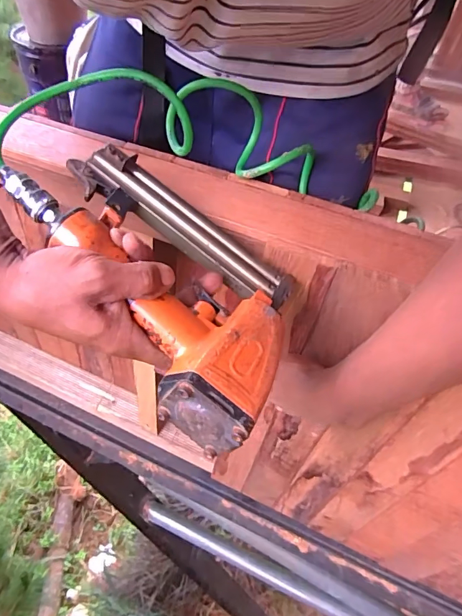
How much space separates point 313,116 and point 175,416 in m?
0.342

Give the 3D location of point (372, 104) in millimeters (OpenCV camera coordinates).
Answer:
(148, -219, 461)

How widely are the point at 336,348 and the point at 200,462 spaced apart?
514mm

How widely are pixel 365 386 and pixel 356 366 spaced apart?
0.016m

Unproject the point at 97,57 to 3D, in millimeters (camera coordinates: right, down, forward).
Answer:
(-162, -301, 484)

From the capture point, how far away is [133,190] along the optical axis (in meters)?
0.358

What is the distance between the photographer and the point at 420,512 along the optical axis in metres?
0.618

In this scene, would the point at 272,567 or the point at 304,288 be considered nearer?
the point at 304,288

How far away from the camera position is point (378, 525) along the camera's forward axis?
701mm

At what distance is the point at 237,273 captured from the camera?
0.367 m

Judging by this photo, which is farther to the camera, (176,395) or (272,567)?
(272,567)

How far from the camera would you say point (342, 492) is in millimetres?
684

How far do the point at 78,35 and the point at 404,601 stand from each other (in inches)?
46.03

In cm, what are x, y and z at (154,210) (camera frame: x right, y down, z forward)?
(-6.8, -8.5, 36.1)

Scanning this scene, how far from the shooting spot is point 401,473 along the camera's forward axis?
576 mm

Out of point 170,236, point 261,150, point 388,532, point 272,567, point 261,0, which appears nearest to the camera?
point 261,0

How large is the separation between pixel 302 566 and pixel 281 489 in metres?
0.480

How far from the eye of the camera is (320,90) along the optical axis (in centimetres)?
45.3

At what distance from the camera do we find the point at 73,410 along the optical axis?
0.935 meters

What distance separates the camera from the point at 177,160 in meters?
0.460

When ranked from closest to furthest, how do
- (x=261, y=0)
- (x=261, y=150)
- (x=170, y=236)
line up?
(x=261, y=0) < (x=170, y=236) < (x=261, y=150)

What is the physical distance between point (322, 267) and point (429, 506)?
0.403 meters

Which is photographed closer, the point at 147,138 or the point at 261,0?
the point at 261,0
